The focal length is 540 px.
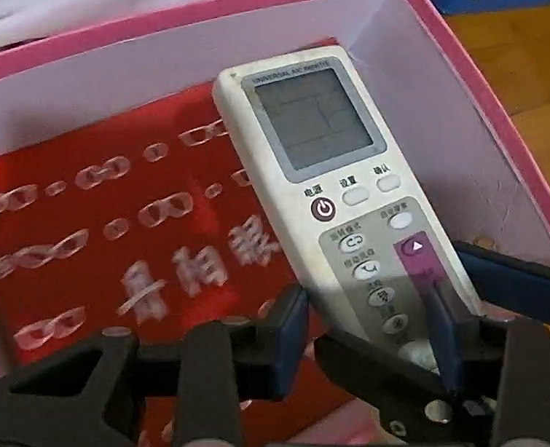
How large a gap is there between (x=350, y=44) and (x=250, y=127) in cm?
22.3

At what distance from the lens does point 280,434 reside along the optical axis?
0.27m

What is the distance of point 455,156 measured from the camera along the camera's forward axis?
322 mm

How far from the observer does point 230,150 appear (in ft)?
1.03

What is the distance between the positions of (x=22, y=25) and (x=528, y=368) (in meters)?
0.34

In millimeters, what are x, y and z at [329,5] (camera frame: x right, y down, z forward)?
(29, -126, 297)

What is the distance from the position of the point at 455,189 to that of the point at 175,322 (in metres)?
0.19

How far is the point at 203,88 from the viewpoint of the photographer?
1.041 ft

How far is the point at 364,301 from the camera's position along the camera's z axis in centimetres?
15.6

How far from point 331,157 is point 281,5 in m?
0.15

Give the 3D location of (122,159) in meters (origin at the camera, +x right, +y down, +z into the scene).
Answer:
(-0.085, -0.034, 0.292)

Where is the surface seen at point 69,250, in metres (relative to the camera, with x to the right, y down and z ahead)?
(-0.106, 0.016, 0.267)

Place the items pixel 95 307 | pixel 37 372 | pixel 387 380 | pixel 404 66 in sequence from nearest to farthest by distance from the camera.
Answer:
1. pixel 37 372
2. pixel 387 380
3. pixel 95 307
4. pixel 404 66

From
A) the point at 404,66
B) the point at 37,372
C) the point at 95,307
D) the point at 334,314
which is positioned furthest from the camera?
the point at 404,66

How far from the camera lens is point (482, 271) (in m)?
0.17

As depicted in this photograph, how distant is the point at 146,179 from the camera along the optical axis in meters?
0.29

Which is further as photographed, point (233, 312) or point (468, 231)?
point (468, 231)

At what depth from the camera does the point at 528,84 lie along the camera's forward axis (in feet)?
1.52

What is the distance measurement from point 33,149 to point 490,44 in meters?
0.41

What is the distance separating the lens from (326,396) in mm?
283

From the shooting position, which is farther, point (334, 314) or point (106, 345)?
point (334, 314)

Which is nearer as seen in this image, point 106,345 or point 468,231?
point 106,345

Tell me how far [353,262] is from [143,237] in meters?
0.15
